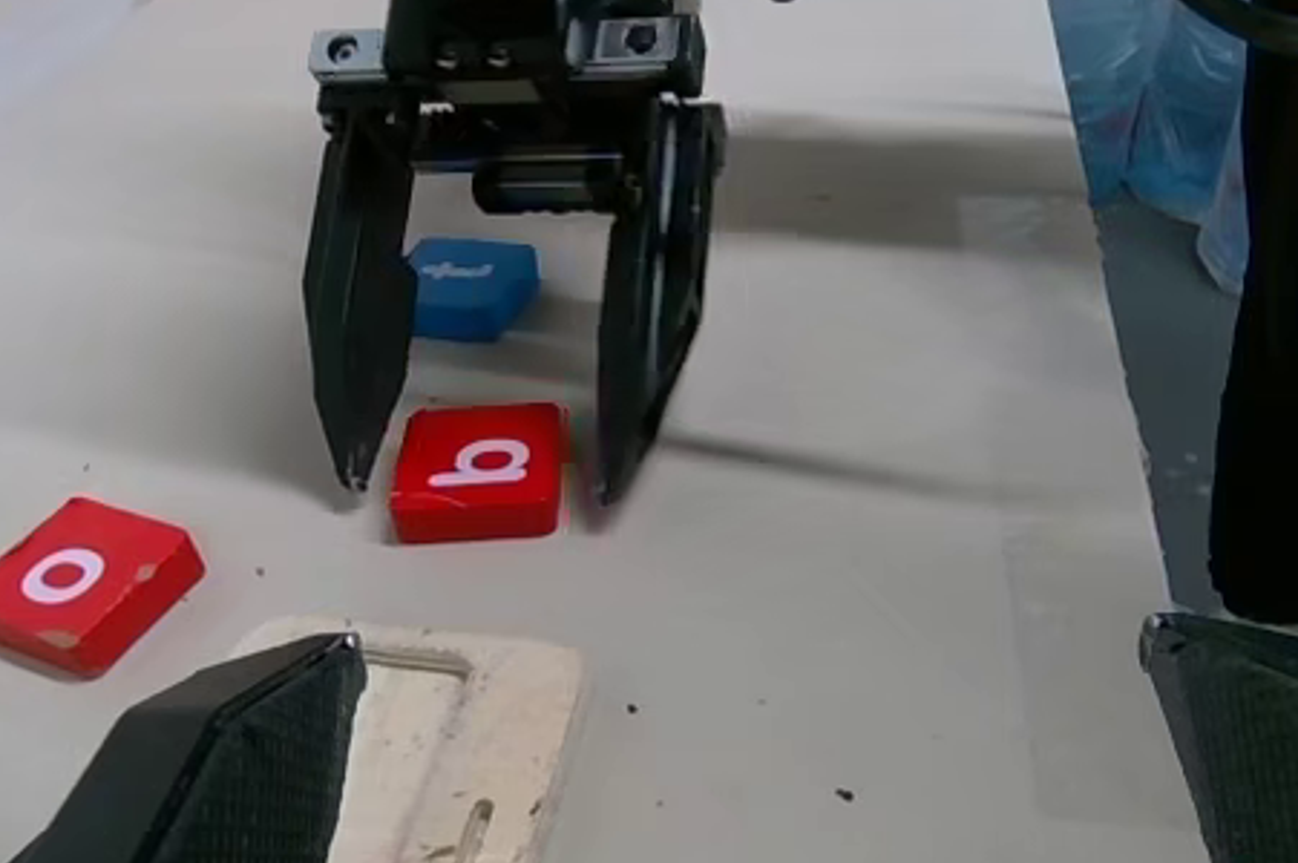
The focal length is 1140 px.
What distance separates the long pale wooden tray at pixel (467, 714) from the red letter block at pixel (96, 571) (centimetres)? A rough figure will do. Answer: 8 cm
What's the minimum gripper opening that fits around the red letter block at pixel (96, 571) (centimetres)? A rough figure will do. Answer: 3 cm
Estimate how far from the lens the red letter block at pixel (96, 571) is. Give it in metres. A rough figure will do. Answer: 0.20 m
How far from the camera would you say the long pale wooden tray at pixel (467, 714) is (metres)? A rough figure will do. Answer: 0.18 m
